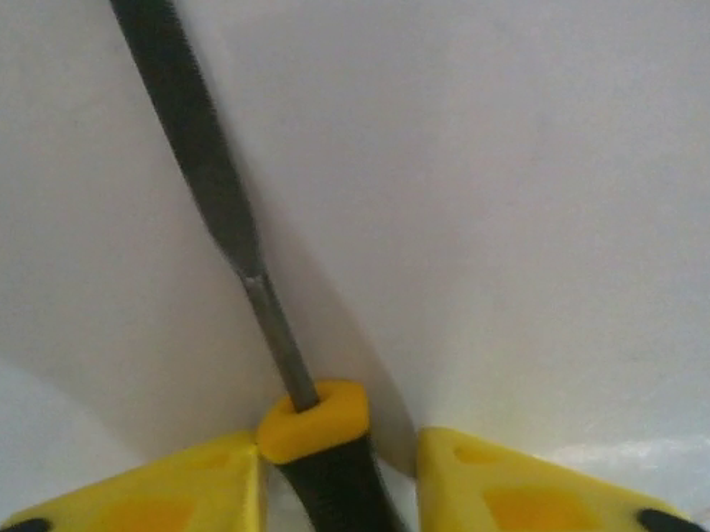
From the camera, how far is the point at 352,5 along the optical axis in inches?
2.84

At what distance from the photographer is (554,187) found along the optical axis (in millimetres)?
81

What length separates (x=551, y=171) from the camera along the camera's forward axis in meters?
0.080

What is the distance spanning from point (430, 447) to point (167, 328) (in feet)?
0.141

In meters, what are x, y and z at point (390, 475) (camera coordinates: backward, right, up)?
(-0.094, 0.006, -0.034)

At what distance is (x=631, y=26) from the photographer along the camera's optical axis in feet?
0.244

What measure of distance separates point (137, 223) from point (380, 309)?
38mm

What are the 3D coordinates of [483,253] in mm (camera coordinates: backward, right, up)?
(-83, 19, 2)

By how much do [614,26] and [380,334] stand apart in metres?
0.053

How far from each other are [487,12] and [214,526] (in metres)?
0.071

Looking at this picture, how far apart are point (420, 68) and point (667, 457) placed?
0.075 meters

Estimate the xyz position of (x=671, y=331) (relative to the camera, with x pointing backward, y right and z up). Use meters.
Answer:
(-0.088, 0.049, -0.010)

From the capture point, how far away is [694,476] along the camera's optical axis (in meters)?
0.097

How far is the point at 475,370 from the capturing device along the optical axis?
89 millimetres

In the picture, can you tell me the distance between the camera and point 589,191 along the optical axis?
0.081m

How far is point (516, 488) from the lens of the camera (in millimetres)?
72

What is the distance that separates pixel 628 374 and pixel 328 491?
50 millimetres

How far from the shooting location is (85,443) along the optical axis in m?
0.091
